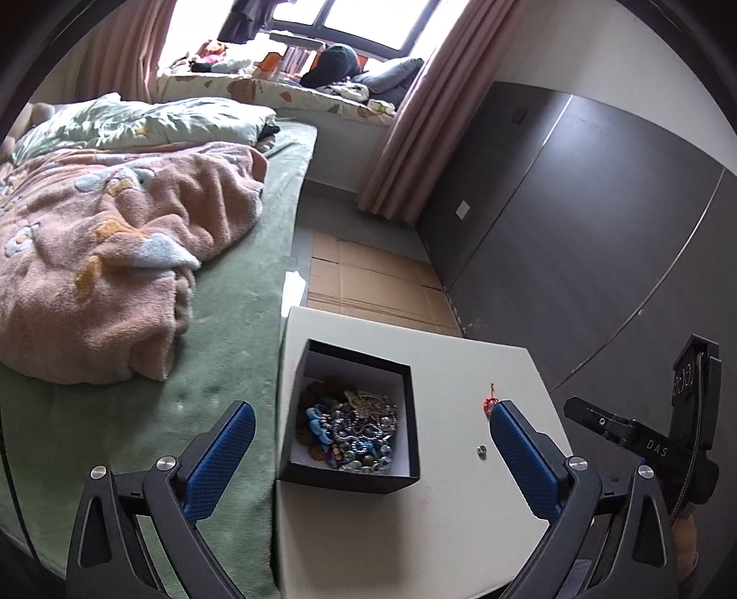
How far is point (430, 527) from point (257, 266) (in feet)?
1.254

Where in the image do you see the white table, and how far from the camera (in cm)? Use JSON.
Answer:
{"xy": [437, 530], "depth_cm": 21.4}

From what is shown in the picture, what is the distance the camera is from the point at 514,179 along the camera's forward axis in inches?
39.55

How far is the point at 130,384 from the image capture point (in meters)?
0.189

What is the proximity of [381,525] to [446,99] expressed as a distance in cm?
168.6

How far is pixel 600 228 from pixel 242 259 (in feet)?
3.101

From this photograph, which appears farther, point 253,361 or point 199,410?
point 253,361

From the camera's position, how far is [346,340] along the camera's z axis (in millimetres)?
344

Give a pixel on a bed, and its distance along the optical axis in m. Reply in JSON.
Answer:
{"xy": [230, 368], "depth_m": 0.253}

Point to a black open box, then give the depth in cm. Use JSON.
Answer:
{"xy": [349, 417], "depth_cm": 23.7}

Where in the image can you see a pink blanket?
(114, 258)

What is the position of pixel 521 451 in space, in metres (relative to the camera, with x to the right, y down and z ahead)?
(0.051, 0.044, 0.079)

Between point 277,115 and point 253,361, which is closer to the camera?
point 253,361

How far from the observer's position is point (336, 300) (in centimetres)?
106.2

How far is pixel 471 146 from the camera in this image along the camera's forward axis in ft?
4.330

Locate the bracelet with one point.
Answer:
(489,402)

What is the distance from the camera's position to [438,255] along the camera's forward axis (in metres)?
1.517

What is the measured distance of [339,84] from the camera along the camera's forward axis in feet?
4.469

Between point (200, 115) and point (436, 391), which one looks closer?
point (436, 391)

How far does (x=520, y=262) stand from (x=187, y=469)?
1113mm

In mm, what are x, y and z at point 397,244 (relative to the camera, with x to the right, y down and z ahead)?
(153, -431, 1572)

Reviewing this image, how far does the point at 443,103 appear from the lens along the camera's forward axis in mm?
1148

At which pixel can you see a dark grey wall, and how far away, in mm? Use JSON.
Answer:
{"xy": [576, 253], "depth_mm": 714}
